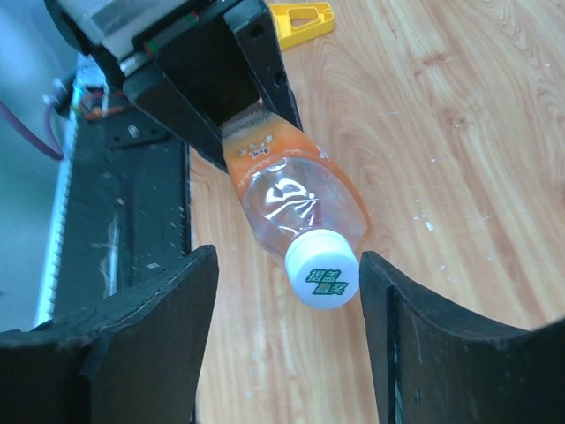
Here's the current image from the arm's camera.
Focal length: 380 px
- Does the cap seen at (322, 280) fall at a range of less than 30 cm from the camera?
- Yes.
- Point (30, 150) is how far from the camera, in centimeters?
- 42.6 cm.
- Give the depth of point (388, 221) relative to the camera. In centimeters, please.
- 33.2 cm.
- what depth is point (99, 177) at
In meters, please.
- 0.393 m.
